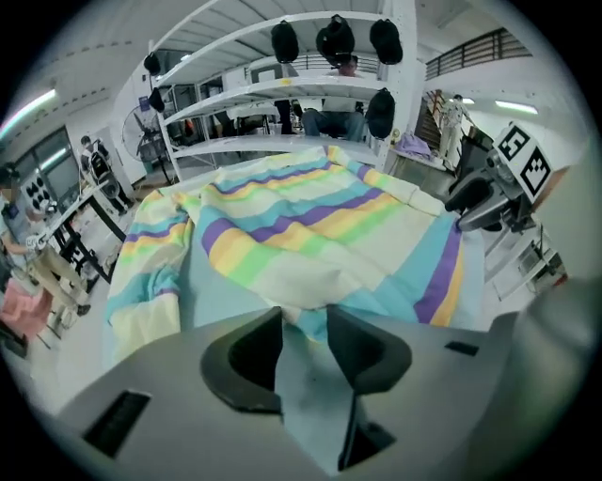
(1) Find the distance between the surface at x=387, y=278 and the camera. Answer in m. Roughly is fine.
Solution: 0.12 m
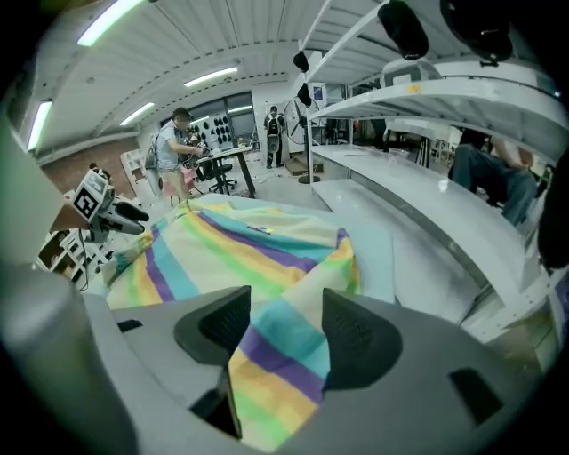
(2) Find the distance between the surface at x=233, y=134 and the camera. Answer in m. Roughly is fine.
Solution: 3.93 m
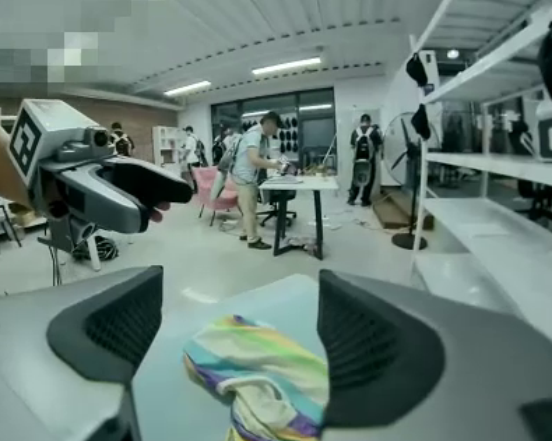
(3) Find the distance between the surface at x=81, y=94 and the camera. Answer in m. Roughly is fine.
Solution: 2.52 m
